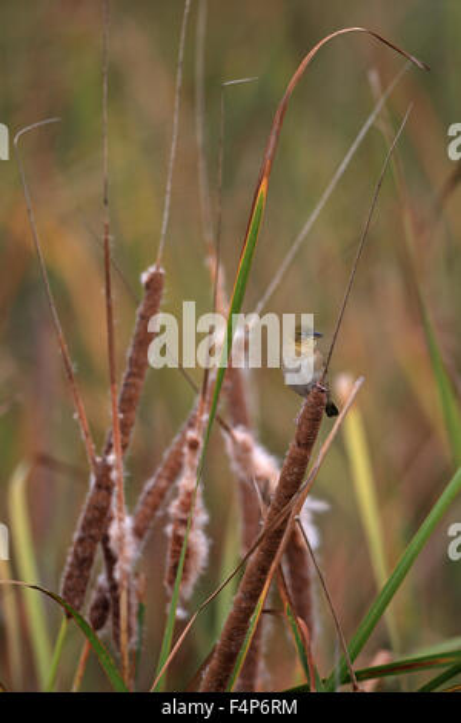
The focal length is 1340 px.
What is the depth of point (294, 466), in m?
1.40
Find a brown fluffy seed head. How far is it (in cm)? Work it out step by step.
Location: (182, 525)
Opposite edges: (182, 614), (192, 431)
Apparent size = √((192 − 182)² + (614 − 431)²) = 183 px
True size ≈ 22.0 cm
Distance = focal length × true size / apparent size = 1340 × 22.0 / 183 = 161.1 cm
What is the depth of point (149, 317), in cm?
158.8
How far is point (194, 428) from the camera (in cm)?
162.0
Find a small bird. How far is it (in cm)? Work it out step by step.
Location: (305, 365)
Opposite edges: (297, 326), (328, 416)
Apparent size = √((328 − 297)² + (416 − 326)²) = 95 px
True size ≈ 10.5 cm
Distance = focal length × true size / apparent size = 1340 × 10.5 / 95 = 148.1 cm
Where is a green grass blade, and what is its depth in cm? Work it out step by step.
Location: (242, 286)
Opposite edges: (154, 688), (325, 37)
Apparent size = √((325 − 154)² + (688 − 37)²) = 673 px
True size ≈ 73.0 cm
Distance = focal length × true size / apparent size = 1340 × 73.0 / 673 = 145.3 cm
